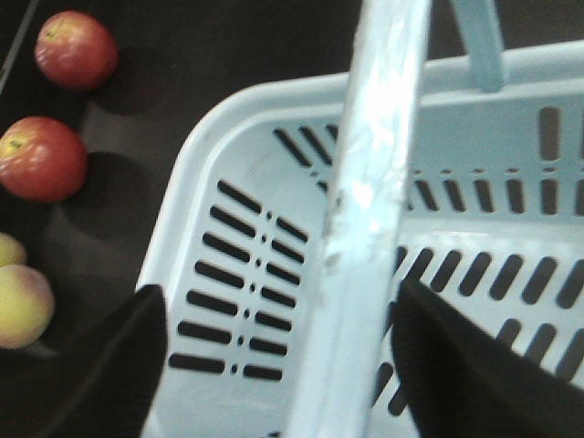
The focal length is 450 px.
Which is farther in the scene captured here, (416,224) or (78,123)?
(78,123)

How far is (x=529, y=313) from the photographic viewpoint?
26.7 centimetres

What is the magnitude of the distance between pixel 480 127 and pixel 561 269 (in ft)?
0.401

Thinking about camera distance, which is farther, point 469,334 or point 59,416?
point 469,334

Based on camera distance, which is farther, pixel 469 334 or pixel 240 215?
pixel 240 215

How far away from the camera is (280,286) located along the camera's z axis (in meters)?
0.296

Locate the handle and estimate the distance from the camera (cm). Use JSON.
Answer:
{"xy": [364, 183], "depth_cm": 9.7}

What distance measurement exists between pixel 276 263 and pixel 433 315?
20.4 centimetres

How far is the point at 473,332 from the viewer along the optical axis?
0.087 meters

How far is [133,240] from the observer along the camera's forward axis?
448mm

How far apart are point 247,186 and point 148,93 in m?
0.314

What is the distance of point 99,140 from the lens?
534mm

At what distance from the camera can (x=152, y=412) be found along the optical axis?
8.34 inches

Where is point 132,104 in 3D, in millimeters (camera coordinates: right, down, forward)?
(-173, -111, 530)

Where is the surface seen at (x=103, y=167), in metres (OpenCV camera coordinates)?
(-0.200, -0.036, 0.511)

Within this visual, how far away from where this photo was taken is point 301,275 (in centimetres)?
31.7

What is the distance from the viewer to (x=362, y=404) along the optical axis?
8.6 cm
